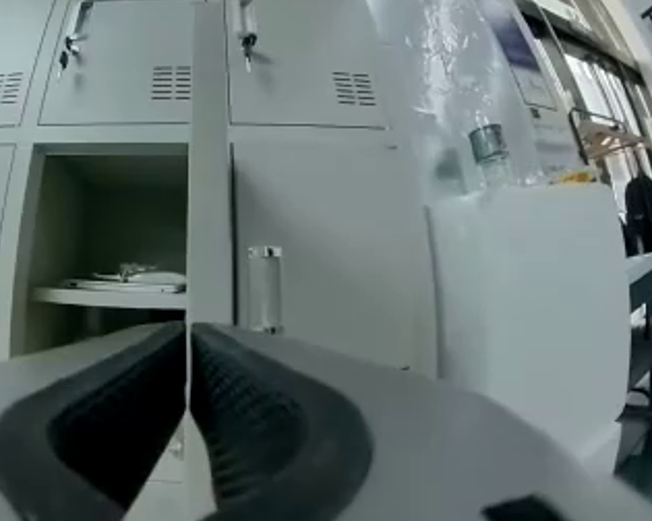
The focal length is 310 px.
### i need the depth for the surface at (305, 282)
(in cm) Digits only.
41.2

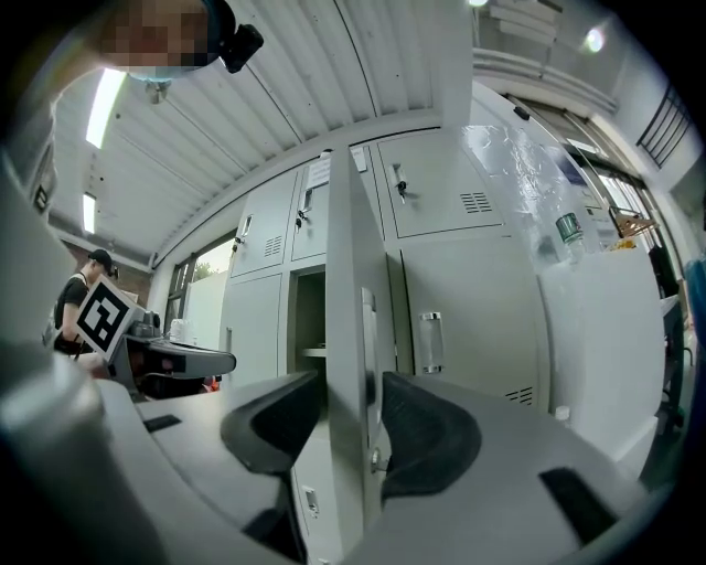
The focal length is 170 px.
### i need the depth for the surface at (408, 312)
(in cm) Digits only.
31.1

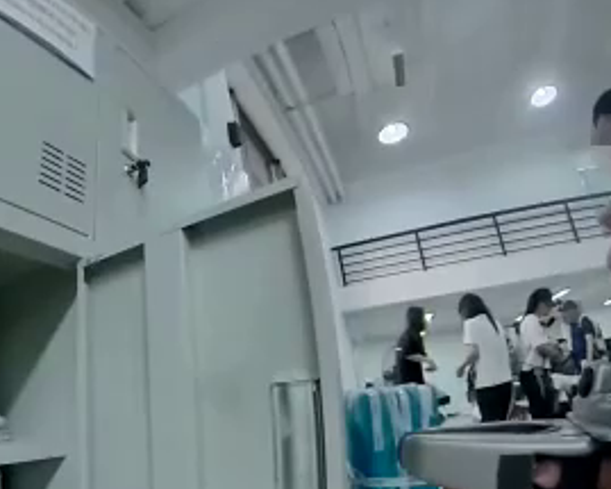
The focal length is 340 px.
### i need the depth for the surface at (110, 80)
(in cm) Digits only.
47.8

